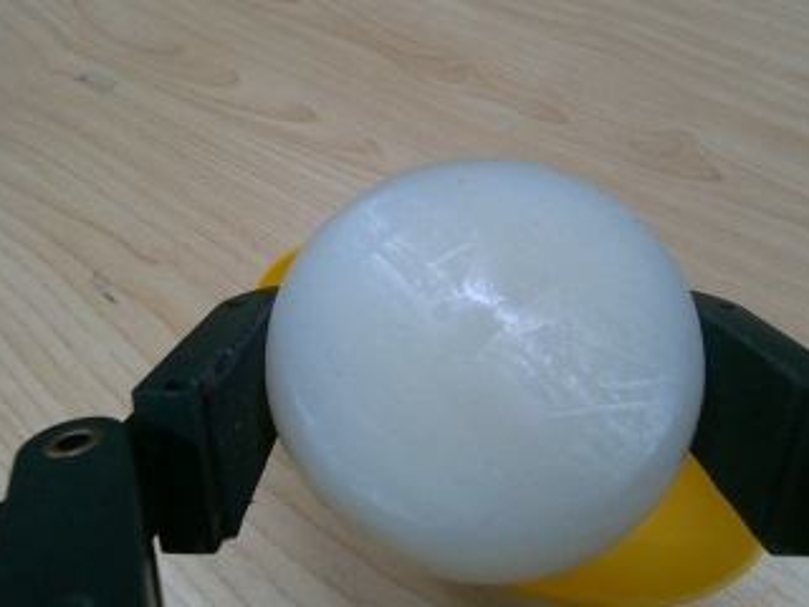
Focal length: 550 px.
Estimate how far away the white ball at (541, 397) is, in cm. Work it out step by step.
Real span ≈ 5.9 cm
Edge pixels: (302, 254), (671, 475)
Span in pixels = sqrt((671 - 302)^2 + (475 - 254)^2) = 430 px
Distance from the camera = focal length * real span / span in pixels = 550 * 5.9 / 430 = 7.5 cm
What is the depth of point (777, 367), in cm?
7.2
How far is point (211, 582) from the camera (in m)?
0.160
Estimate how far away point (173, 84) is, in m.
0.267
